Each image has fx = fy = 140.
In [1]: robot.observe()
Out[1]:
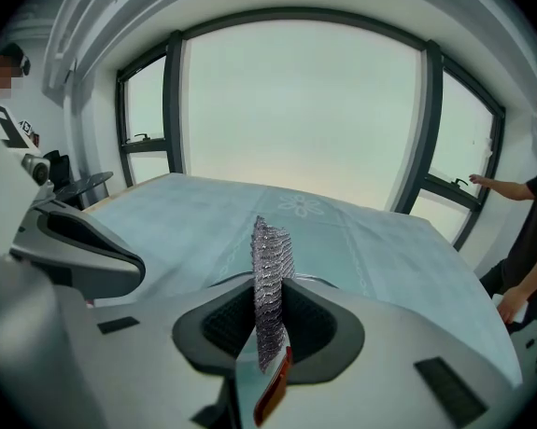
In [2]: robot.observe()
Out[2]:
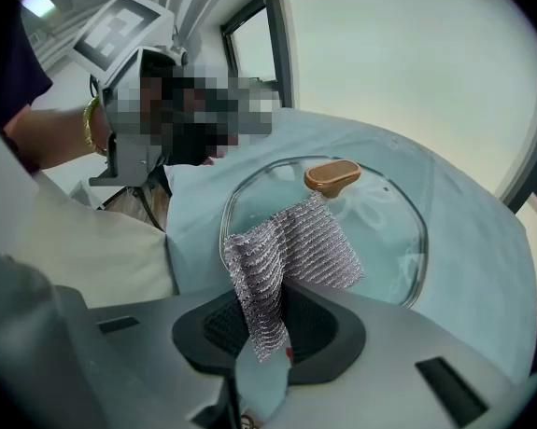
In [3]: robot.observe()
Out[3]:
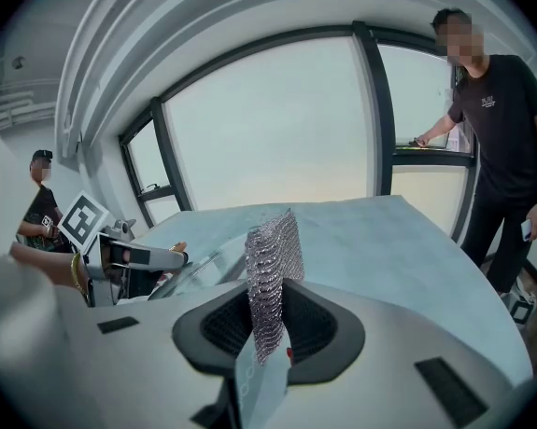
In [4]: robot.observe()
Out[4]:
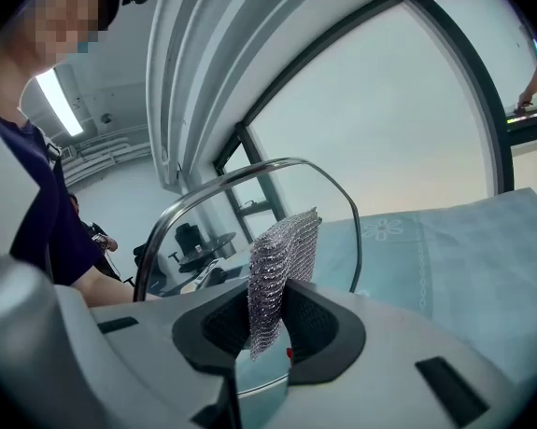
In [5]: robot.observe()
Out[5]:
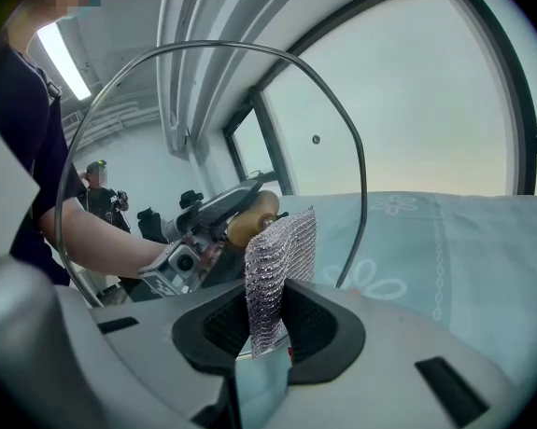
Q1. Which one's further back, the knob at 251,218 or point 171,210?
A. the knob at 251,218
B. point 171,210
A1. B

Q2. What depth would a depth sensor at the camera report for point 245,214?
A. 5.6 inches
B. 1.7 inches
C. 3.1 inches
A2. A

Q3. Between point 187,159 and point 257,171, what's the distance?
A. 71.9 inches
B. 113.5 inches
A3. A

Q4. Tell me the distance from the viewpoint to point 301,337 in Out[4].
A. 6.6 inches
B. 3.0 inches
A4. B

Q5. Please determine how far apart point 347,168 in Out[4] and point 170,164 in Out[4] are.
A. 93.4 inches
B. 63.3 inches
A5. A

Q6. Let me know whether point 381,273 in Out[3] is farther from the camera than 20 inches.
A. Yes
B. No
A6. B

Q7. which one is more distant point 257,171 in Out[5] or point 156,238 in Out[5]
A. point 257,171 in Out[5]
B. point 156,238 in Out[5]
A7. B

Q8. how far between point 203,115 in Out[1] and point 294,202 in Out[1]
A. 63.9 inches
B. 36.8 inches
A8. B

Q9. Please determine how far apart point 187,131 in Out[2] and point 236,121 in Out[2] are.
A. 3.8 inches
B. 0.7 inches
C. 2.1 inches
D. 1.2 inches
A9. C

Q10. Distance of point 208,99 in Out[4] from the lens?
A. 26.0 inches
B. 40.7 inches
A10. B

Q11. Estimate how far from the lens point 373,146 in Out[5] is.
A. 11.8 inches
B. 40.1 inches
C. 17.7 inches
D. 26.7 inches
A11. D

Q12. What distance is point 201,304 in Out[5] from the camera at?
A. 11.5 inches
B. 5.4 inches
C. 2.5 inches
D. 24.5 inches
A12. C

